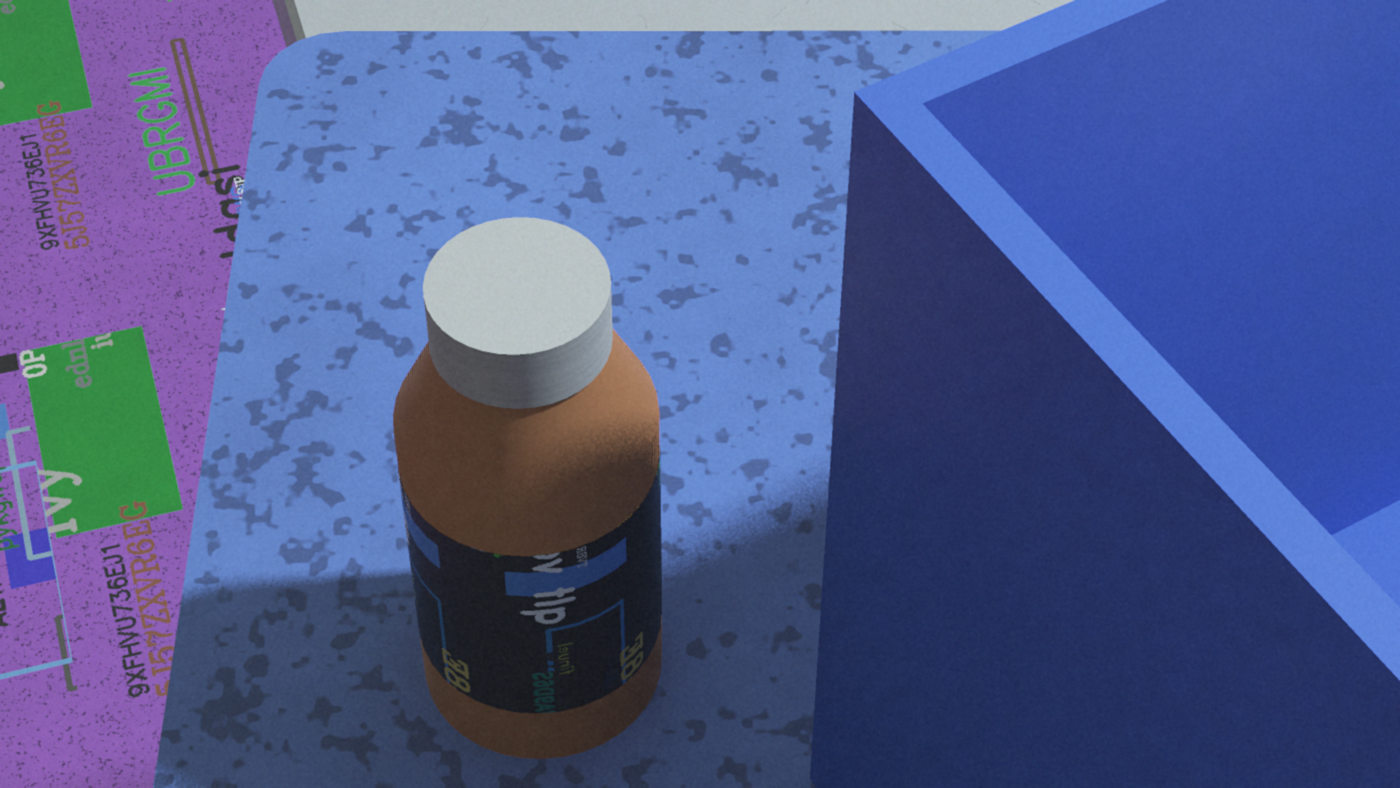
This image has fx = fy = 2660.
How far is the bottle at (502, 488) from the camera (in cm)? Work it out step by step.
True size ≈ 4.4 cm
Opposite edges: (401, 493), (660, 482)
Size in the image = √((660 − 401)² + (493 − 482)²) = 259 px
Depth = focal length × true size / size in the image = 2660 × 4.4 / 259 = 45.2 cm
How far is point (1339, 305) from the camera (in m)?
0.456
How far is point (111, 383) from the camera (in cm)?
160.2
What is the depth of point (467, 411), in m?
0.428
